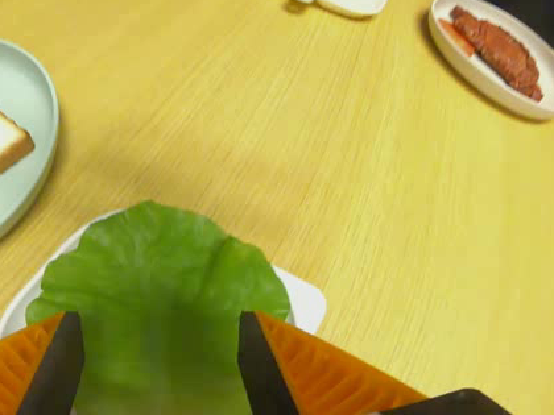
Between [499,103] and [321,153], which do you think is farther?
[499,103]

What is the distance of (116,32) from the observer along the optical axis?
31.8 cm

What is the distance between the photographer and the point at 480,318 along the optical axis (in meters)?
0.247

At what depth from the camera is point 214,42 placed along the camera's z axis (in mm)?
335

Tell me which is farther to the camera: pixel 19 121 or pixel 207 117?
pixel 207 117

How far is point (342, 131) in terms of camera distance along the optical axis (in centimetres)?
31.0

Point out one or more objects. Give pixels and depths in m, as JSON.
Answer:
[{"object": "small white tray", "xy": [304, 304], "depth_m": 0.226}, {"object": "round wooden table", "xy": [372, 183], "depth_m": 0.289}, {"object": "green lettuce leaf", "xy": [161, 315], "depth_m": 0.171}]

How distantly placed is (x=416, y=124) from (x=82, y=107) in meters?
0.255

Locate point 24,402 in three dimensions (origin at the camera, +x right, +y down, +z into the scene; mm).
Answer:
(-58, 60, 85)

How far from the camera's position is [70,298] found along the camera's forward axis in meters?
0.163

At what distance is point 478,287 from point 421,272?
1.79 inches

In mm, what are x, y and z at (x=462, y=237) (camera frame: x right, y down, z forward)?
(128, 27, 277)

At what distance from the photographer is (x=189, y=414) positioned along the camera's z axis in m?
0.154

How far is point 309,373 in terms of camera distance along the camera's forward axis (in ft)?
0.382

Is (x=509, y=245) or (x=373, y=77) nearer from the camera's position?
(x=509, y=245)

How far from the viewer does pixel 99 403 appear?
14.6 cm

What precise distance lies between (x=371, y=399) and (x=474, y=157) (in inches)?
10.79

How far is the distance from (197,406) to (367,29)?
0.393m
